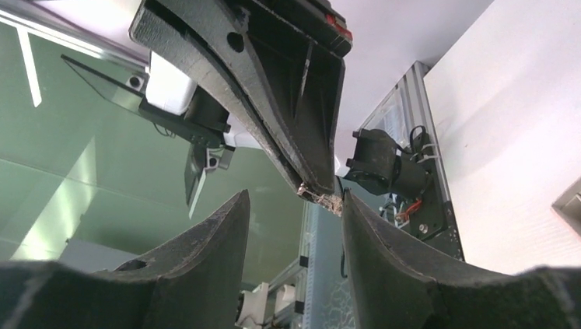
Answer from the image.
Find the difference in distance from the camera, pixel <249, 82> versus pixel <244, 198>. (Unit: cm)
approx. 2.2 centimetres
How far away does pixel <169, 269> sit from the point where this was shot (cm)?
approx. 6.8 centimetres
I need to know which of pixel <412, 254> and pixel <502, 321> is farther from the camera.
pixel <412, 254>
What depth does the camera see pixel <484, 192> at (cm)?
approx. 43.8 centimetres
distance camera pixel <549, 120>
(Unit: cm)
approx. 38.1 centimetres
